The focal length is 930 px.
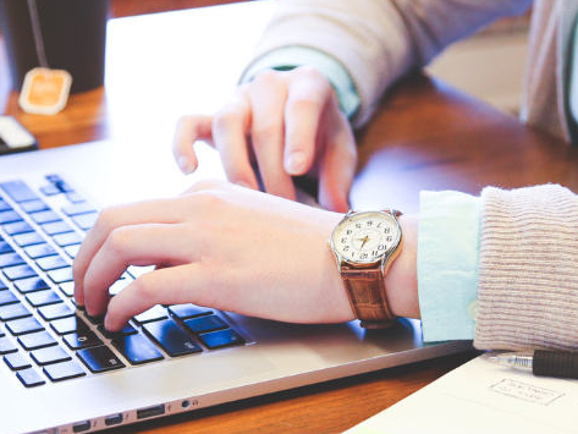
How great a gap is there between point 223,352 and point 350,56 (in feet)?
1.61

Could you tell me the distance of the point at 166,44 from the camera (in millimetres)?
1279

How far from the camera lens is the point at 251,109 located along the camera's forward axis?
0.83 metres

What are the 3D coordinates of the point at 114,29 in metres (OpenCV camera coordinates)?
(-0.25, -0.27, 1.36)

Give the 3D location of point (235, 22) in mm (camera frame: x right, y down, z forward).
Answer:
(-77, -281, 1344)

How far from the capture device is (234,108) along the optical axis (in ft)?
2.66

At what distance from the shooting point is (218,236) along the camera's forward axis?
57 cm

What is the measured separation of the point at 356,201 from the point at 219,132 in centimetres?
13

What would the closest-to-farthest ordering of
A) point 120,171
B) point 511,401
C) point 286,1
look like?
1. point 511,401
2. point 120,171
3. point 286,1

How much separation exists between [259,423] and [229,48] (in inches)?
32.6

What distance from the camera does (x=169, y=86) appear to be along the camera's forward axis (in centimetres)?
111

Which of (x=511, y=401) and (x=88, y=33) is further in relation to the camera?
(x=88, y=33)

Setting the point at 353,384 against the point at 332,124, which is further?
the point at 332,124

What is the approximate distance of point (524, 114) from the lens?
111 centimetres

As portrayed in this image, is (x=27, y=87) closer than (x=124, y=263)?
No

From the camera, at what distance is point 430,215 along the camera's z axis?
567 millimetres

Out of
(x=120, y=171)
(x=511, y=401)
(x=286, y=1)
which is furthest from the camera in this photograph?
(x=286, y=1)

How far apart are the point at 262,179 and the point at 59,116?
13.1 inches

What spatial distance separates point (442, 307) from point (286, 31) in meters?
0.52

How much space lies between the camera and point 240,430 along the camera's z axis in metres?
0.48

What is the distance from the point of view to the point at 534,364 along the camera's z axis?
0.51 m

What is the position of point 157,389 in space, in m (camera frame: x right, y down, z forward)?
(-0.07, 0.09, 0.49)

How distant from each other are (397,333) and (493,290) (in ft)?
0.22
